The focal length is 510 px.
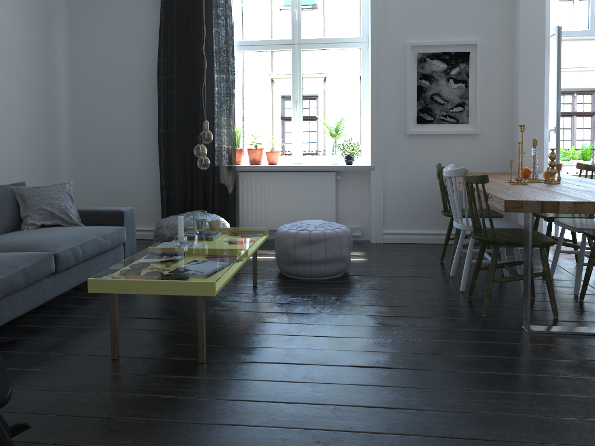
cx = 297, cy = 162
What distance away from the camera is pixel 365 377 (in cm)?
221

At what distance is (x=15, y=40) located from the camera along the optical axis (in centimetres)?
450

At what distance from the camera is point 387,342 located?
8.50 feet

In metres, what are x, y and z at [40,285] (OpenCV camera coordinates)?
(-1.49, 0.72, 2.96)

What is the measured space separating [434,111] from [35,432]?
163 inches

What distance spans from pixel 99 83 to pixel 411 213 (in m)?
3.47

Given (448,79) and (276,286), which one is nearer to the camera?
(276,286)

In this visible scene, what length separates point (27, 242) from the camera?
3265mm

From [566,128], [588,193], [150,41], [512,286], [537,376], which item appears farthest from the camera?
[566,128]

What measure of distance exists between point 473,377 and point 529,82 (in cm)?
326

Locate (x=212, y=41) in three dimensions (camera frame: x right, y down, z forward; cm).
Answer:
(-83, -119, 505)

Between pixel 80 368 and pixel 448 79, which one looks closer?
pixel 80 368

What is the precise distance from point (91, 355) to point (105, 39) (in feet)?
12.3

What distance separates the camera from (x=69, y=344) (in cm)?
260

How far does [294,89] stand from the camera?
18.3 ft

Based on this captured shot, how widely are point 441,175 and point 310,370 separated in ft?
7.22

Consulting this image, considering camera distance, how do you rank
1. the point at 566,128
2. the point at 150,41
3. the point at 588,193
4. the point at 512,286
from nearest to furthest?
the point at 588,193
the point at 512,286
the point at 150,41
the point at 566,128

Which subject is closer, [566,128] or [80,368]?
[80,368]

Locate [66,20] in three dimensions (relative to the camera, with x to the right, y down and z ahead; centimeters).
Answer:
(-239, -147, 530)

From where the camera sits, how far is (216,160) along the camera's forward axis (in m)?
5.12

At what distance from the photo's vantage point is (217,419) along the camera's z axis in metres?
1.89

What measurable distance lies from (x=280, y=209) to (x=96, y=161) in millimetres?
2023

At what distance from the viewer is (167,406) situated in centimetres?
198
